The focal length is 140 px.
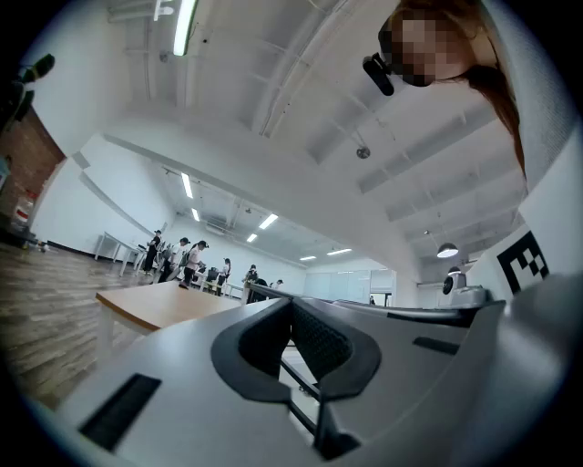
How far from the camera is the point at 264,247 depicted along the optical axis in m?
6.26

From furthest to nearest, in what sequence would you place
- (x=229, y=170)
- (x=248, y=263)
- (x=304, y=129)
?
(x=248, y=263)
(x=304, y=129)
(x=229, y=170)

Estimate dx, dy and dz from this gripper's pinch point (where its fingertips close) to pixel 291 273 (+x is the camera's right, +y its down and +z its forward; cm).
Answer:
(-2.3, 177.0, 594.0)

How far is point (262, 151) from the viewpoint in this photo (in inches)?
86.36

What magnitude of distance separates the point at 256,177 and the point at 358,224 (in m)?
2.43

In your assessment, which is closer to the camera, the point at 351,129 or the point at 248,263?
the point at 351,129

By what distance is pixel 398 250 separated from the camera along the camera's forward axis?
12.695ft

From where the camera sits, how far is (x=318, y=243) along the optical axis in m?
6.11

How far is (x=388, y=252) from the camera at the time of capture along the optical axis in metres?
3.50

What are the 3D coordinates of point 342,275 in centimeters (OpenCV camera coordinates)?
(215.8, 181.0, 542.4)

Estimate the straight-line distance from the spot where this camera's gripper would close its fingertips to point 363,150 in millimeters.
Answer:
2216

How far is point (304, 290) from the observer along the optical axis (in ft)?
19.34

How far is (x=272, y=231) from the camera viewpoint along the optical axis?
618.1 cm

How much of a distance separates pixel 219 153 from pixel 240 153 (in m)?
0.34

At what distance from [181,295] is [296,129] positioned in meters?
3.02

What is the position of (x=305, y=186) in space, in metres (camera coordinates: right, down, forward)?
(0.265, -0.861, 2.481)

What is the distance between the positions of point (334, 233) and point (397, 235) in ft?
10.26

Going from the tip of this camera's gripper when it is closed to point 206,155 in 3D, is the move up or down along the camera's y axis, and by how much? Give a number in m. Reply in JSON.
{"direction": "up", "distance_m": 1.205}

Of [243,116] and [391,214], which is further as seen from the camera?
[391,214]

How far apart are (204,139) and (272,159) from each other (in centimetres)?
119.1

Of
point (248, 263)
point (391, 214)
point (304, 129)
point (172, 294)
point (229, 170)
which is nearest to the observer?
point (172, 294)

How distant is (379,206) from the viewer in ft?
12.31

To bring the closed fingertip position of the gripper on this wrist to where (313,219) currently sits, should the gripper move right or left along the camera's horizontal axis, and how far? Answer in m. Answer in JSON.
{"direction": "right", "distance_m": 0.389}

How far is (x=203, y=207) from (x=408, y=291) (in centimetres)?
910.7

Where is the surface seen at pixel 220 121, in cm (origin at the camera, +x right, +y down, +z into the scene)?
(-126.0, -198.7, 191.0)

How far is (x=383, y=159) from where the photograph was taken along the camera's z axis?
92.95 inches
